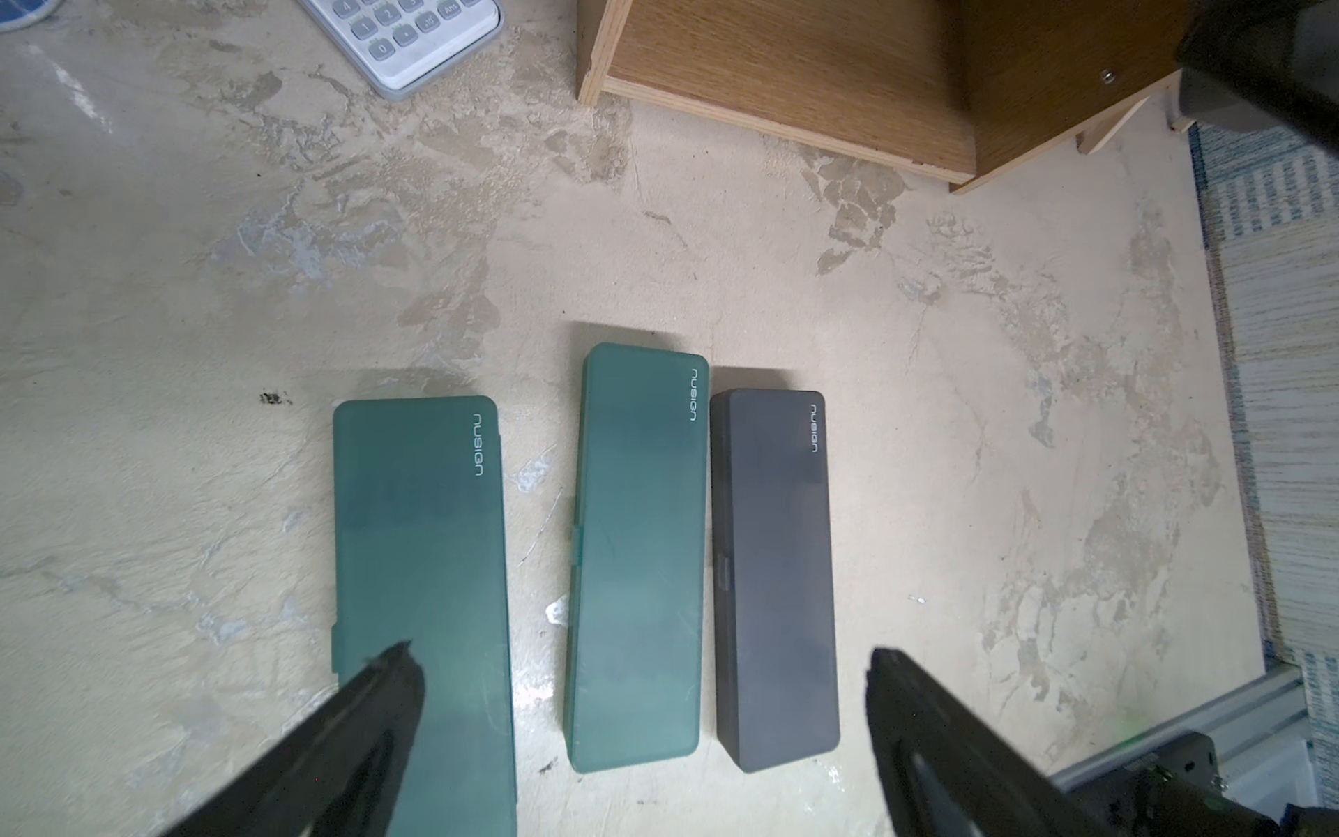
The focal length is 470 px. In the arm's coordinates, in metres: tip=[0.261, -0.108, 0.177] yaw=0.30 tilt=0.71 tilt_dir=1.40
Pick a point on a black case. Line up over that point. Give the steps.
Black case: at (769, 440)
Going straight down, the gripper lands at: (535, 556)
Gap right in the picture ≈ 0.126 m
Gap up in the picture ≈ 0.057 m
Picture right, in the arm's axes = (cos(yaw), sin(yaw)) = (cos(0.30), sin(0.30)) = (0.955, 0.296)
Picture up, in the arm's axes = (-sin(yaw), cos(yaw)) = (-0.296, 0.955)
Move = gap right × picture right + gap up × picture up = 0.126 × (0.955, 0.296) + 0.057 × (-0.296, 0.955) = (0.103, 0.092) m
Target = tip + move = (0.261, -0.108) + (0.103, 0.092) = (0.364, -0.016) m
Length of the move = √(0.103² + 0.092²) = 0.138 m
Lined up before moving (within 0.02 m)? 0.138 ≥ 0.02, so no
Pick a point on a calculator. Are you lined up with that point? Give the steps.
Calculator: at (406, 39)
Going straight down, the gripper lands at: (535, 556)
Gap right in the picture ≈ -0.075 m
Gap up in the picture ≈ 0.236 m
Picture right, in the arm's axes = (cos(yaw), sin(yaw)) = (cos(0.30), sin(0.30)) = (0.955, 0.296)
Picture up, in the arm's axes = (-sin(yaw), cos(yaw)) = (-0.296, 0.955)
Move = gap right × picture right + gap up × picture up = -0.075 × (0.955, 0.296) + 0.236 × (-0.296, 0.955) = (-0.141, 0.203) m
Target = tip + move = (0.261, -0.108) + (-0.141, 0.203) = (0.120, 0.095) m
Length of the move = √((-0.141)² + 0.203²) = 0.247 m
Lined up (within 0.02 m)? 0.247 ≥ 0.02, so no
